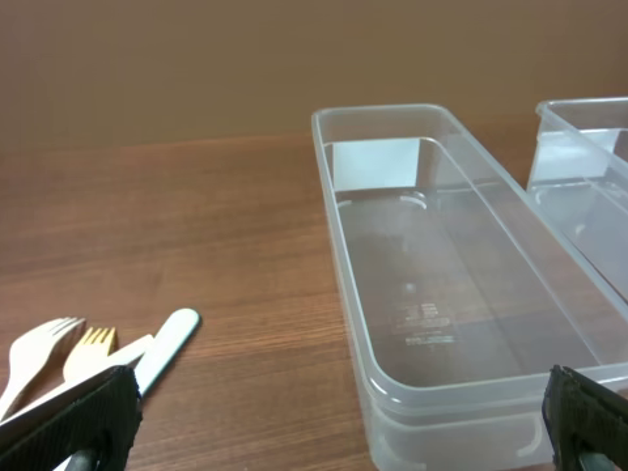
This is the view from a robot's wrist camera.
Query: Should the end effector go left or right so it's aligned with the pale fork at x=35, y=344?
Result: I'm going with left.
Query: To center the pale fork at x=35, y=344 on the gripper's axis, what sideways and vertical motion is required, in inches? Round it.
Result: You'd move 8 inches left and 5 inches down.
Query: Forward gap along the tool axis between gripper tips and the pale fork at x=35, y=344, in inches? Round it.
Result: Roughly 6 inches.
